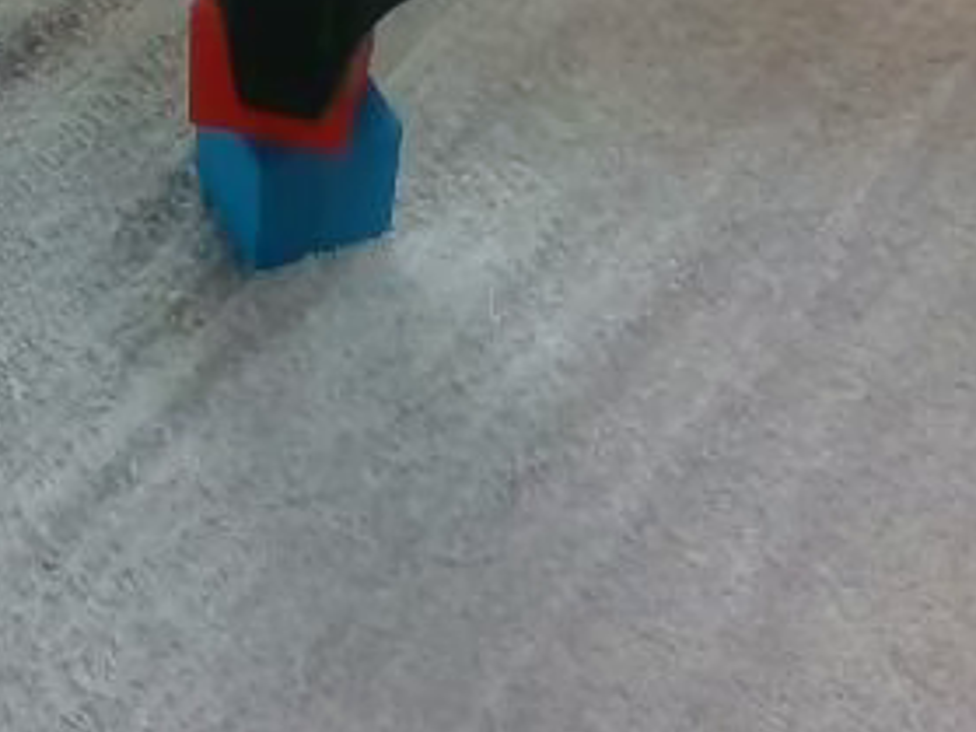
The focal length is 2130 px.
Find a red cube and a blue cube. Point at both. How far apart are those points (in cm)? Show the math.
Red cube: at (225, 89), depth ≈ 48.0 cm
Blue cube: at (302, 183), depth ≈ 51.0 cm
Difference in the image plane ≈ 2.8 cm
Depth difference = 51.0 − 48.0 = 3.0 cm
Total distance = √(difference in the image plane² + depth difference²) = √(2.8² + 3.0²) = 4.1 cm
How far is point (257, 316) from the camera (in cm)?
52.1
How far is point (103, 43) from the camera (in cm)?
58.3
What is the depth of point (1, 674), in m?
0.452
